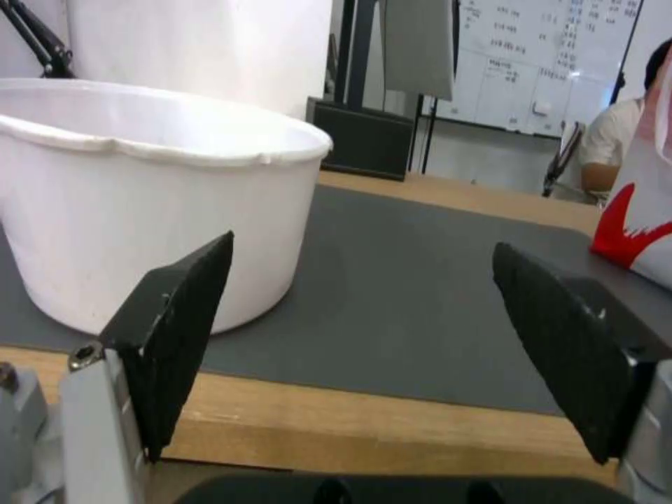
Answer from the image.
1. Can you tell how far point <488, 232> is from the camera (centimeters)?
Looks like 51.3 centimeters.
2. Camera-wise, point <633, 80> or point <171, 322>, which is closer?
That would be point <171, 322>.
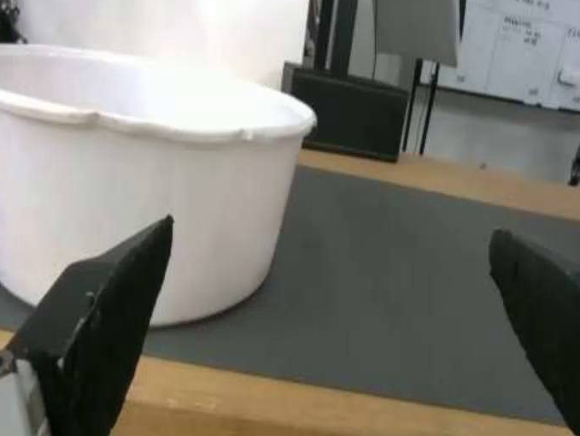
3. Can you tell how far point <297, 244> is from the camera (centimeters)?
Looks like 38.1 centimeters.
4. Camera-wise, point <530, 309> or point <50, 239>, which is closer?
That would be point <530, 309>.
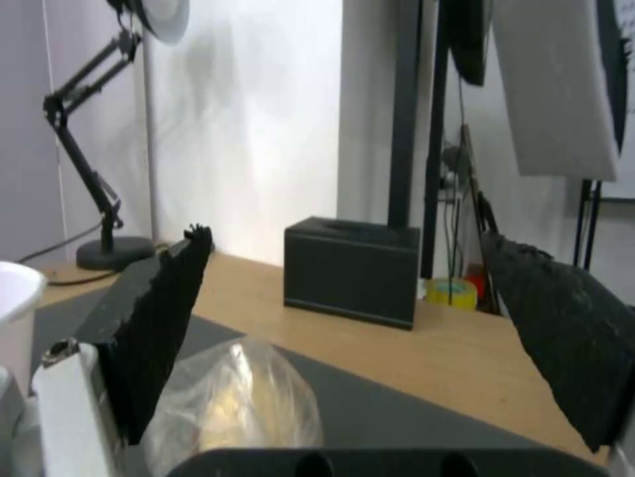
5. Can you tell how far point <546, 400> is from the camera (centimeters)?
Looks like 35.4 centimeters.
6. Camera-wise, point <554, 146> or point <258, 189>, which is closer?
That would be point <258, 189>.
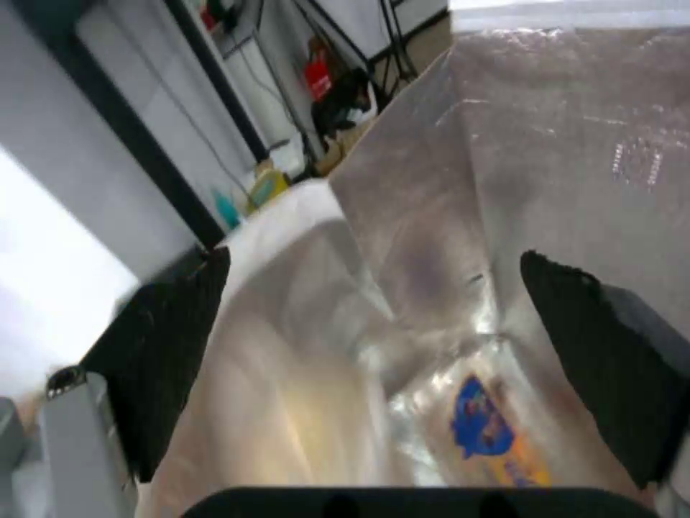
7. Can you tell how far point <268, 83> is from the camera (centimeters)?
Looks like 171.3 centimeters.
8. Camera-wise, point <276, 109> or point <379, 78>, which is closer?
That would be point <276, 109>.
